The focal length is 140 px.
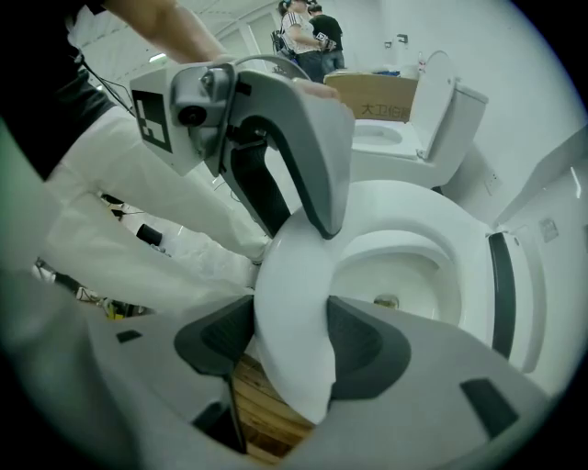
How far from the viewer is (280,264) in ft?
0.278

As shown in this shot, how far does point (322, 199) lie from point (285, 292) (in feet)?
0.189

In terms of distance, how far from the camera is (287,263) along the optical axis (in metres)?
0.085

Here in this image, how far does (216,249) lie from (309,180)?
120.9 cm

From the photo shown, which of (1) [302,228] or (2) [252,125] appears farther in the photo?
(1) [302,228]

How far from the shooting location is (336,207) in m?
0.069

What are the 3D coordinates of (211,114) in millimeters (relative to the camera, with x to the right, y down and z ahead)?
(-54, -78, 68)

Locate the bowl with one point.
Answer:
[404,274]

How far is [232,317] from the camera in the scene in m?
0.066

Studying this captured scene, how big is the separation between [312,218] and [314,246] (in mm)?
19

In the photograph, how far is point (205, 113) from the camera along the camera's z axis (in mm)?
66

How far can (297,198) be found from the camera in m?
0.947

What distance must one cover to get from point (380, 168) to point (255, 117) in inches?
25.18

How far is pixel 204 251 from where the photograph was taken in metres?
1.122

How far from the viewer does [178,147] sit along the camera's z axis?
0.296 feet

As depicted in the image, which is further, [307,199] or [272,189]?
[272,189]

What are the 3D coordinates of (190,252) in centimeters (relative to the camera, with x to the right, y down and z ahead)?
(-103.3, 22.3, 121.0)

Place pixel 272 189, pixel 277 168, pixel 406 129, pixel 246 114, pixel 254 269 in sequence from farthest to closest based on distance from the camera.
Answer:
pixel 277 168 > pixel 254 269 > pixel 406 129 > pixel 272 189 > pixel 246 114
